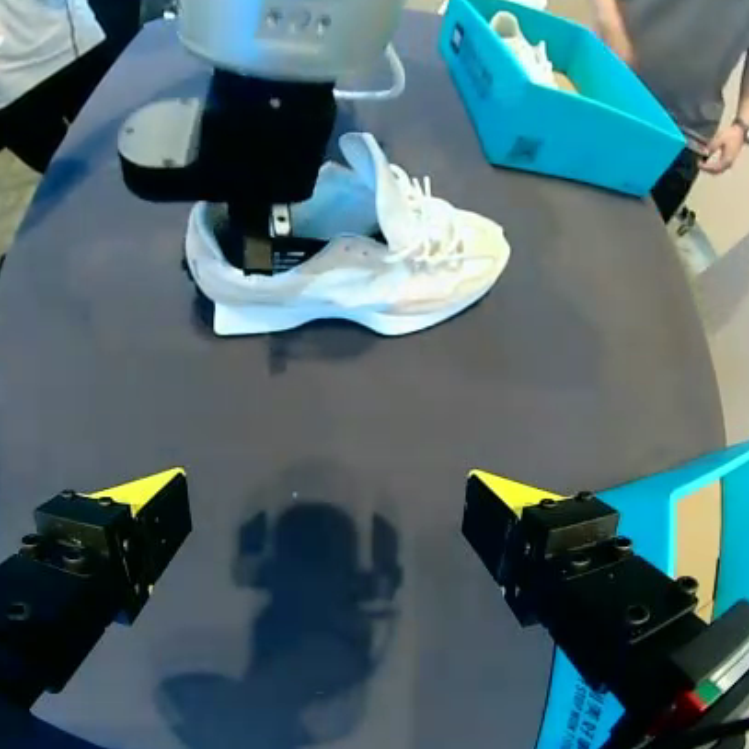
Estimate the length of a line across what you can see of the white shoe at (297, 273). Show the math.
Real span ≈ 21.9 cm
Edges: (216, 312), (447, 202)
Span in pixels = √((447 − 216)² + (312 − 202)²) = 256 px
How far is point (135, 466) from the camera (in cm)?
29.8
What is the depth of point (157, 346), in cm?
34.0
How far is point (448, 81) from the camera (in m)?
0.517
